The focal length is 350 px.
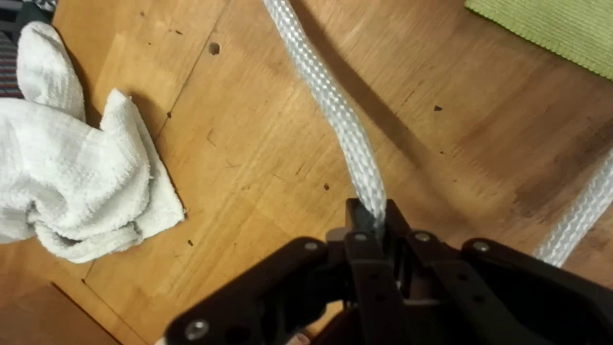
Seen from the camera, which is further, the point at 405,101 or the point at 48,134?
the point at 48,134

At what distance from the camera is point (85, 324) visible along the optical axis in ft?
1.27

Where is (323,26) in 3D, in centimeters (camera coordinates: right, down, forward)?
(1.0, -9.9, 23.5)

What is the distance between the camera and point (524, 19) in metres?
0.20

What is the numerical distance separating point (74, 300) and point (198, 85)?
30.5 centimetres

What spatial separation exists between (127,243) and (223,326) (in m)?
0.29

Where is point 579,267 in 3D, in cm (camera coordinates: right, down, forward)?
(16.7, 5.7, 21.6)

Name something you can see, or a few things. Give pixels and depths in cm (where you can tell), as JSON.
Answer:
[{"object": "thick white rope", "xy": [335, 107]}, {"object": "white cloth", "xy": [95, 177], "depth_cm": 28.5}]

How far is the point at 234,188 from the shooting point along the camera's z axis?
0.947ft

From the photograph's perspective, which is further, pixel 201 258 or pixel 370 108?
pixel 201 258

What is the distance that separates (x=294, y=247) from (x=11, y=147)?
0.959 ft

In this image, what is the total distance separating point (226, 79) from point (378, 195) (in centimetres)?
16.7

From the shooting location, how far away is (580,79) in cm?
19.4

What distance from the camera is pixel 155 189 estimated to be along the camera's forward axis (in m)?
0.31

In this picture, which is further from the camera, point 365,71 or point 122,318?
point 122,318

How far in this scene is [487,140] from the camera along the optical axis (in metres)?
0.22

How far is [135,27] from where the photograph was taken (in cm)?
28.5

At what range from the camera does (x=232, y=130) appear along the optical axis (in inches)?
10.89
